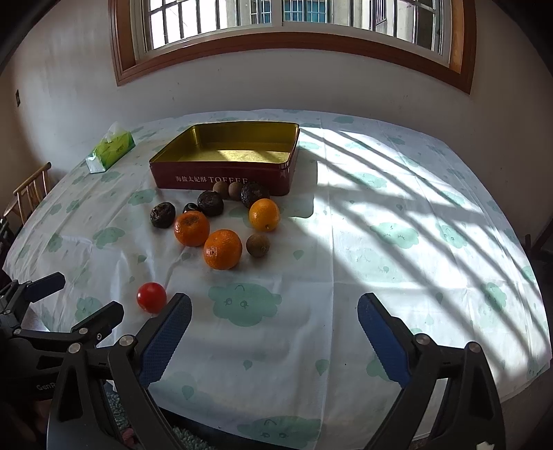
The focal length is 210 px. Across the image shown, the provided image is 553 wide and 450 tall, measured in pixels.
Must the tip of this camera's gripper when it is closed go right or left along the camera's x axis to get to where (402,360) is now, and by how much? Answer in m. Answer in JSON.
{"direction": "right", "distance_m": 0.046}

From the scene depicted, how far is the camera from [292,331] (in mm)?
171

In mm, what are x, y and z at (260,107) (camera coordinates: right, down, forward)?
(-55, -481, 695)

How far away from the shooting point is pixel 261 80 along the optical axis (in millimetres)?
617

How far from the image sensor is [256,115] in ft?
1.84

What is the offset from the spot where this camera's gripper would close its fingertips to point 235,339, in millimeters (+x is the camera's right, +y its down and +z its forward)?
(-35, 54, 38)

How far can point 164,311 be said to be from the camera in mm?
86

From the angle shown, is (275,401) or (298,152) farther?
(298,152)

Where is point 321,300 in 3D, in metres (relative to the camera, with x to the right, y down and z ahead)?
(0.044, 0.062, 0.189)

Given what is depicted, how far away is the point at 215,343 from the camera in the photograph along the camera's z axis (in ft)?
0.54

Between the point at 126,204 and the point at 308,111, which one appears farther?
the point at 308,111

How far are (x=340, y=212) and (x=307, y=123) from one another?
35.9 centimetres

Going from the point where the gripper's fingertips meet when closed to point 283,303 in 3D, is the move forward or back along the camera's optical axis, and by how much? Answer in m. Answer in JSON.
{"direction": "forward", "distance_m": 0.060}

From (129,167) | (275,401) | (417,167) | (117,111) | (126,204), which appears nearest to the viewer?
(275,401)

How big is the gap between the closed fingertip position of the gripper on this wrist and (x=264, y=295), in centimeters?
7.0

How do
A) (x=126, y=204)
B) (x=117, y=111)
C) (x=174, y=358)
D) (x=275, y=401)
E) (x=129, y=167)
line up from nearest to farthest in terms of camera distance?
(x=275, y=401), (x=174, y=358), (x=126, y=204), (x=129, y=167), (x=117, y=111)

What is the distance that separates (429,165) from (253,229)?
0.43 meters

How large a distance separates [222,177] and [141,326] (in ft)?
0.71

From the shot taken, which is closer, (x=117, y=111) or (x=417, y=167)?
(x=417, y=167)

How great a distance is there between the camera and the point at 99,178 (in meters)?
0.38

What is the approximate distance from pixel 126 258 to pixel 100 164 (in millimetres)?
375

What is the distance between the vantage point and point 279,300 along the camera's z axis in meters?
0.19

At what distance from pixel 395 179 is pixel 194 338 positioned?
38.5 cm

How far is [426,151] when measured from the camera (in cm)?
43.5

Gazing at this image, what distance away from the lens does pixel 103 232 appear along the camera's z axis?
25.6 centimetres

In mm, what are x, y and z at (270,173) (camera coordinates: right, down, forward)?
(-7, -80, 271)

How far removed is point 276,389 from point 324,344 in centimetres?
5.6
